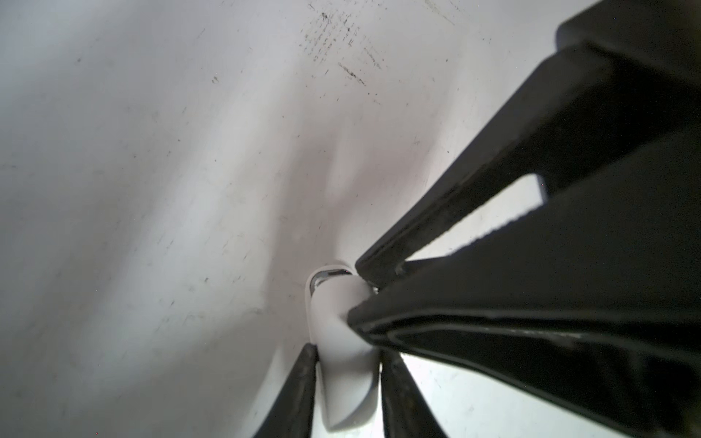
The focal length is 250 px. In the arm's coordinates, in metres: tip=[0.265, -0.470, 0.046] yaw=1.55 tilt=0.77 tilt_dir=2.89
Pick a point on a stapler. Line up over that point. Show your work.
Stapler: pixel (338, 360)
Going straight down, the gripper lands at: (346, 356)
Gap right in the picture ≈ -0.005 m
Gap up in the picture ≈ 0.001 m
Picture right, in the arm's axes = (cos(yaw), sin(yaw)) = (cos(1.55), sin(1.55)) = (0.021, 1.000)
Picture up, in the arm's axes = (-sin(yaw), cos(yaw)) = (-1.000, 0.021)
Move = gap right * picture right + gap up * picture up = -0.005 * (0.021, 1.000) + 0.001 * (-1.000, 0.021) = (-0.001, -0.005) m
New position = tip + move = (0.265, -0.470) + (-0.001, -0.005) = (0.264, -0.475) m
Length of the move = sqrt((-0.001)^2 + (-0.005)^2) = 0.005 m
Lined up before the move (within 0.02 m)? 0.005 < 0.02, so yes
